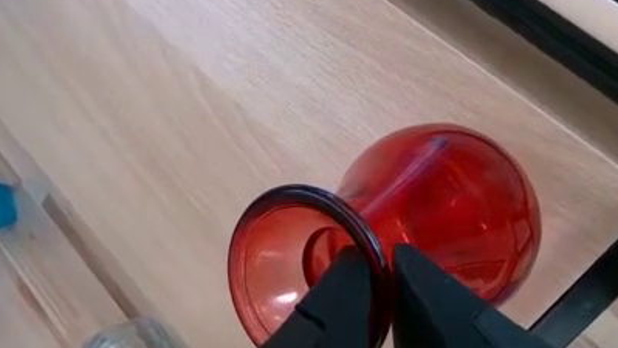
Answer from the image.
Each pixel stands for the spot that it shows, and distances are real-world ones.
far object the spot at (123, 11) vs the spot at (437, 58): The spot at (123, 11).
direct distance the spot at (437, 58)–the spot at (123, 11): 6.9 inches.
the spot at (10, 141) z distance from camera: 22.5 inches.
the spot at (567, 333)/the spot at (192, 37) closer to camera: The spot at (567, 333).
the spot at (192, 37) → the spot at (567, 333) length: 8.2 inches.
